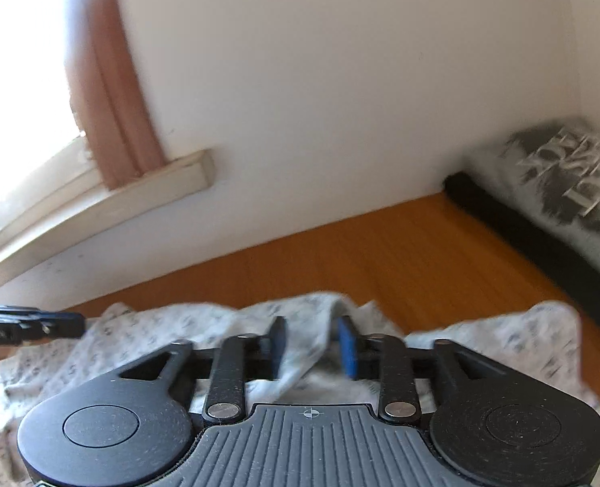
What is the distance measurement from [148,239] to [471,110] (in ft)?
1.221

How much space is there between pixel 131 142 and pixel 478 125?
0.358 meters

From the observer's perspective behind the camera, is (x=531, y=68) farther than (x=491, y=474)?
Yes

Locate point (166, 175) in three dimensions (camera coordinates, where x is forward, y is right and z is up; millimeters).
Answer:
(226, -110, 56)

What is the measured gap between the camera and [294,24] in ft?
0.695

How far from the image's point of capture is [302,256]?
271 mm

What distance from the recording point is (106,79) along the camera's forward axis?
7.58 inches

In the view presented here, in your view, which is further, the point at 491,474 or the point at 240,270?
the point at 240,270

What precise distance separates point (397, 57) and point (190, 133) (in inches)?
8.08

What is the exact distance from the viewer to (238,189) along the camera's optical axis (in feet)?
0.904

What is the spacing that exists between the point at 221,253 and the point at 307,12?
0.816 feet

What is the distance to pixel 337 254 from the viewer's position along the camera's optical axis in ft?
0.857

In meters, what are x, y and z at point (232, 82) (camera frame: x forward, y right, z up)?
(0.228, -0.059, 0.138)

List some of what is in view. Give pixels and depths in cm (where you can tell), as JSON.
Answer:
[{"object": "wooden desk", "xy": [386, 255], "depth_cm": 24.2}, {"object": "folded grey printed T-shirt", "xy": [568, 183]}, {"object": "black garment", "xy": [527, 231], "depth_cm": 19.1}]

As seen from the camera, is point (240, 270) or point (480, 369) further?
point (240, 270)

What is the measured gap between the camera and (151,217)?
27.1 centimetres

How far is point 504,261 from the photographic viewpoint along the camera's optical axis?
0.646ft

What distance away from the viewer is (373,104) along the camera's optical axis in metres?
0.258
